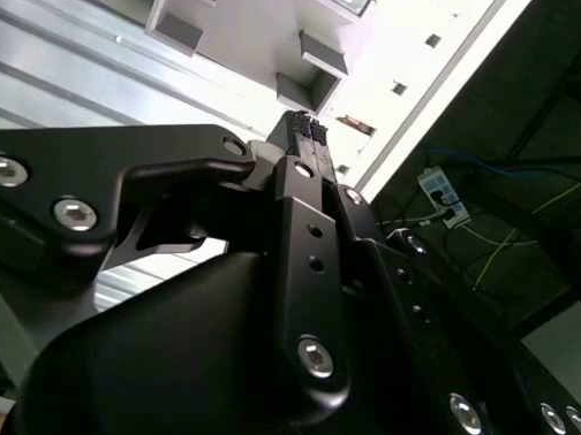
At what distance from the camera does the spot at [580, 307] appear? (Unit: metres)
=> 1.589 metres
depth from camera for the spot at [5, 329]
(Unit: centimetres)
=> 6.8 centimetres
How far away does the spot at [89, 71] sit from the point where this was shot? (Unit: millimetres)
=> 335 millimetres
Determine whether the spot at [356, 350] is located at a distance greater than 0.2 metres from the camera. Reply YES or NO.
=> NO
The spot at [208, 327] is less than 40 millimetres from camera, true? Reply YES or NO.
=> NO
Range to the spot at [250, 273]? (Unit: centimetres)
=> 9.1 centimetres
